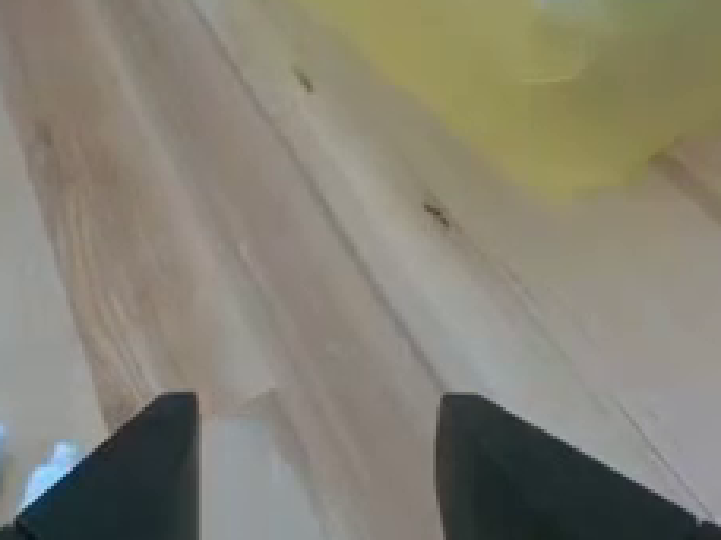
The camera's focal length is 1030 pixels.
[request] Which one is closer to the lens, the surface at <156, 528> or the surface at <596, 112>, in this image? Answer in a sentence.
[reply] Pretty sure it's the surface at <156, 528>.
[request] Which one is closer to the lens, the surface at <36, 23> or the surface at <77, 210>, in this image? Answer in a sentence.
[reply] Pretty sure it's the surface at <77, 210>.
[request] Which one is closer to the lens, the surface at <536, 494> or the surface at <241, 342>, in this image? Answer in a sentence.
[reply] Pretty sure it's the surface at <536, 494>.
